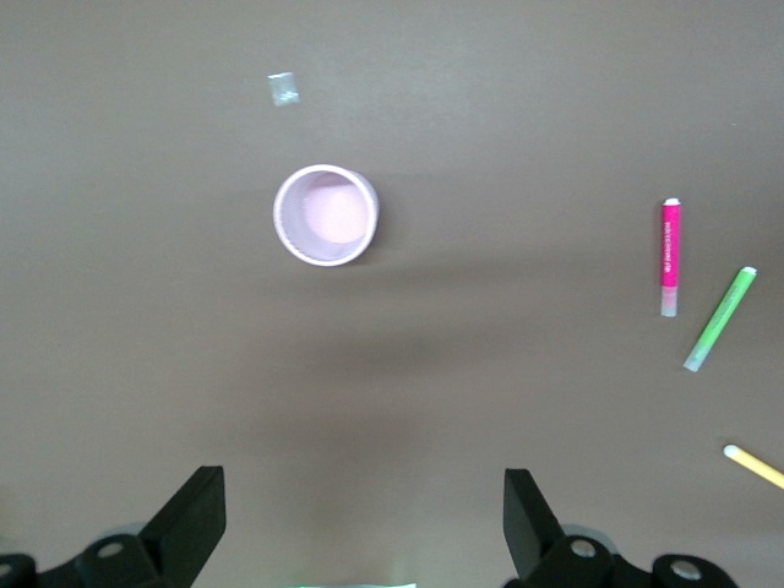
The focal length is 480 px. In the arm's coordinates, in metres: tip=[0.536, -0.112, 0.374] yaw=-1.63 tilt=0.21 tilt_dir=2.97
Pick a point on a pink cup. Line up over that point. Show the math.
Pink cup: at (325, 214)
Spot straight below the gripper: (394, 256)
Error right in the picture ~ -0.073 m
Error up in the picture ~ 0.047 m
Picture right, in the arm's axes = (cos(yaw), sin(yaw)) = (cos(-1.63), sin(-1.63)) = (-0.059, -0.998)
Picture up, in the arm's axes = (-sin(yaw), cos(yaw)) = (0.998, -0.059)
Move = error right * picture right + error up * picture up = -0.073 * (-0.059, -0.998) + 0.047 * (0.998, -0.059) = (0.051, 0.070) m
New position = tip + move = (0.536, -0.112) + (0.051, 0.070) = (0.587, -0.042) m
Distance to move = sqrt(0.051**2 + 0.070**2) = 0.087 m
Lined up already (within 0.02 m)? 0.087 >= 0.02, so no
